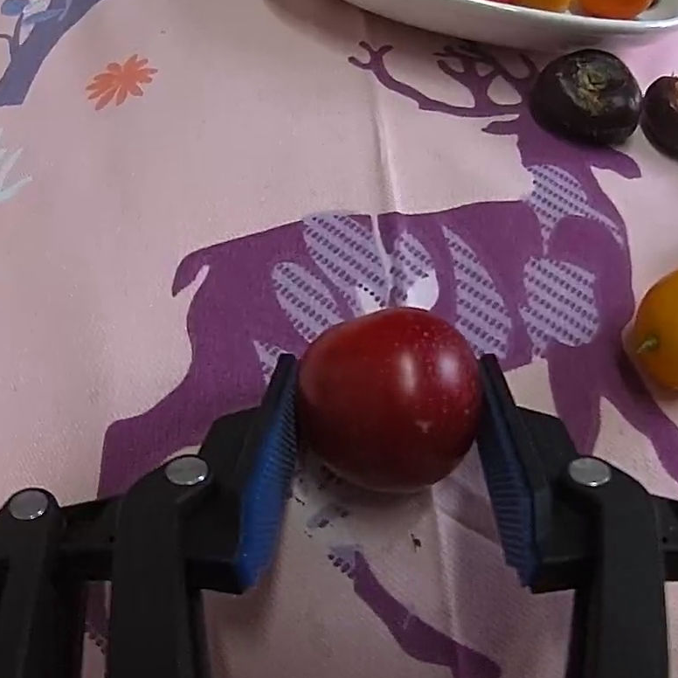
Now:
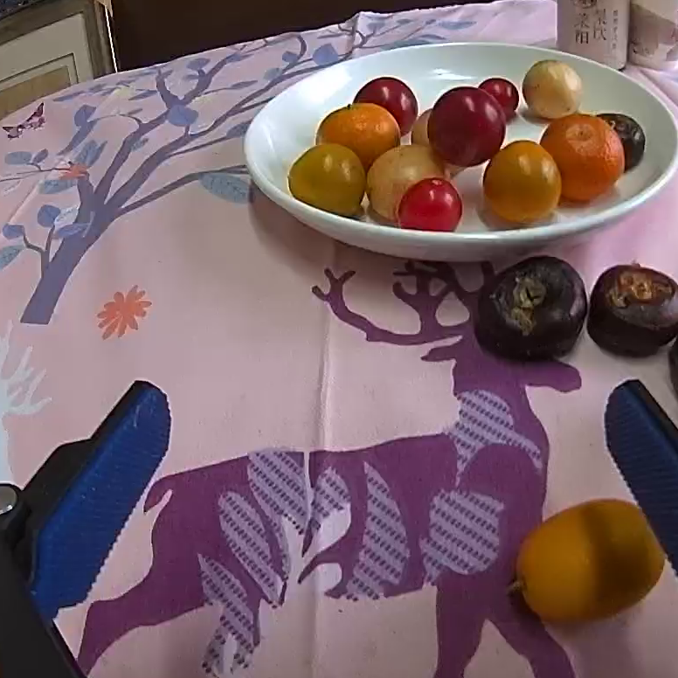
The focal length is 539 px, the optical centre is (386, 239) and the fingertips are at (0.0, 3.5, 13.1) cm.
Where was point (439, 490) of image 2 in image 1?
[528, 257]
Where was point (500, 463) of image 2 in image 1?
[583, 234]
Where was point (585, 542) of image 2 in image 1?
out of view
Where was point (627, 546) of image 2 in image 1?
out of view
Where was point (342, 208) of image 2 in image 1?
out of view
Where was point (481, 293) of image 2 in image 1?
[534, 77]
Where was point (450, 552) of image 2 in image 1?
[553, 322]
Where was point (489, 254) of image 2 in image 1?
[537, 43]
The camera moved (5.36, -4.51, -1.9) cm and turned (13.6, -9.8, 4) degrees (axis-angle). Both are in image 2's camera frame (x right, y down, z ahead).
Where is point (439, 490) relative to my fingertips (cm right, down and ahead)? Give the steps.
Same point in image 1: (528, 257)
Lens distortion: significant, but it mostly cancels in the depth
Corrected for the turn = (528, 257) rotated by (-13.6, 9.8, -4) degrees = (646, 380)
Shift in x = 646 - 439 = 207 px
Pixels from centre = 646 - 386 = 260 px
Depth = (focal length * move right - pixels from centre * move ahead) / shift = (539 * 5.36 - 260 * (-1.9)) / 207 = (2889.04 - (-494)) / 207 = 3383.04 / 207 = 16.3 cm
Right of the camera ≈ 1.7 cm
Down from the camera ≈ 8.3 cm
From the fingertips = (right, down, depth) - fingertips = (1.7, 8.3, 16.3) - (0.0, 3.5, 13.1) = (1.7, 4.8, 3.2) cm
Would closing now pinch that exact spot? no
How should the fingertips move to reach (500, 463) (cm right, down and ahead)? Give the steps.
Same point in image 1: (583, 234)
Lens distortion: significant, but it mostly cancels in the depth
Corrected for the turn = (583, 234) rotated by (-13.6, 9.8, -4) degrees = (706, 350)
Shift in x = 706 - 500 = 206 px
Pixels from centre = 706 - 386 = 320 px
Depth = (focal length * move right - pixels from centre * move ahead) / shift = (539 * 5.36 - 320 * (-1.9)) / 206 = (2889.04 - (-608)) / 206 = 3497.04 / 206 = 17.0 cm
Right of the camera ≈ 3.9 cm
Down from the camera ≈ 7.7 cm
From the fingertips = (right, down, depth) - fingertips = (3.9, 7.7, 17.0) - (0.0, 3.5, 13.1) = (3.9, 4.2, 3.9) cm
Would closing now pinch that exact spot? no
